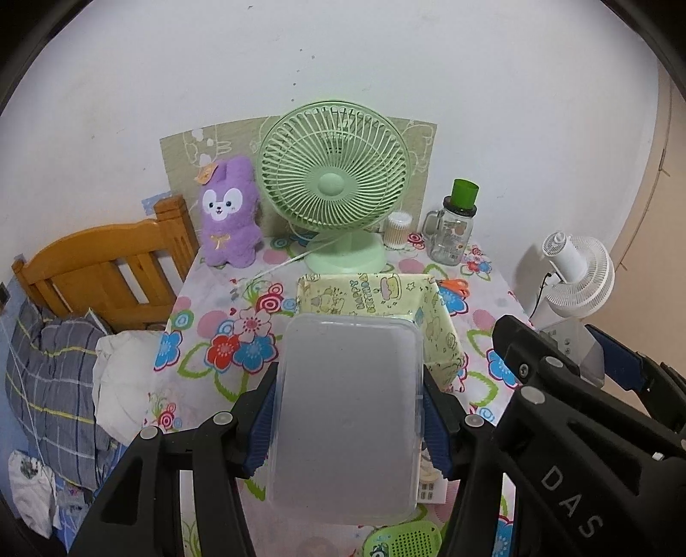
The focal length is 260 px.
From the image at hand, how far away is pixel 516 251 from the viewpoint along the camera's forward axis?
2.478ft

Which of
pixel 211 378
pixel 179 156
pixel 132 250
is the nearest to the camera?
pixel 211 378

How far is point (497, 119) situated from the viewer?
1.435ft

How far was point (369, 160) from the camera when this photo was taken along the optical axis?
0.299 metres

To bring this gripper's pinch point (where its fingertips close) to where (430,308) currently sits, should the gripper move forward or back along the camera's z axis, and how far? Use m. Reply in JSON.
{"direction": "forward", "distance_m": 0.236}

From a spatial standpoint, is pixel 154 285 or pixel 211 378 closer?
pixel 211 378

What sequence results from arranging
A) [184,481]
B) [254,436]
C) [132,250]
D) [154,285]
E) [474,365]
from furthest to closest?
[154,285]
[132,250]
[474,365]
[184,481]
[254,436]

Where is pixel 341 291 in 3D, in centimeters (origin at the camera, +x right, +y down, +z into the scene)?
(-0.6, -1.2, 38.2)

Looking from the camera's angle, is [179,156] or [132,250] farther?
[132,250]

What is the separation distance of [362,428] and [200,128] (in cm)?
58.3

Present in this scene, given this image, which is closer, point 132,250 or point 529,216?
point 132,250

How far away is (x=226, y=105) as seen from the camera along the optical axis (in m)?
0.371

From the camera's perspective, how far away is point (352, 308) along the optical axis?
1.332 ft

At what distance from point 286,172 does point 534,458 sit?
0.367 m

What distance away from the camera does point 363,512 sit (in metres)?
0.069

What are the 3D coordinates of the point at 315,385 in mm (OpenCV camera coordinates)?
(-11, 32, 94)

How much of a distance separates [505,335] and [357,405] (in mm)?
70

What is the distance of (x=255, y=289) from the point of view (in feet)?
1.582

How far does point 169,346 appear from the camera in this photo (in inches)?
14.90

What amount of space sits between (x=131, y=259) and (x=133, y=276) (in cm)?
8.4

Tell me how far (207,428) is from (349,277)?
31.5 centimetres

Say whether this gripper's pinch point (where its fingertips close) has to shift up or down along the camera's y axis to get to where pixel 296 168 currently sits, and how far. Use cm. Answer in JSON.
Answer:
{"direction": "up", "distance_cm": 20.6}

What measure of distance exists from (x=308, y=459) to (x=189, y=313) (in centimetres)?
44.8

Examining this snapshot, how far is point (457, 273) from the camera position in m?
0.542

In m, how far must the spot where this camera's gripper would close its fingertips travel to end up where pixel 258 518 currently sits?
0.264

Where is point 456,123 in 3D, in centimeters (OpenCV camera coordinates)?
(24.6, -39.2, 45.2)

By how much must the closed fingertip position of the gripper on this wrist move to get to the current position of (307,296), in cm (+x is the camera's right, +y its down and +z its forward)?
(-5.4, -3.9, 24.1)
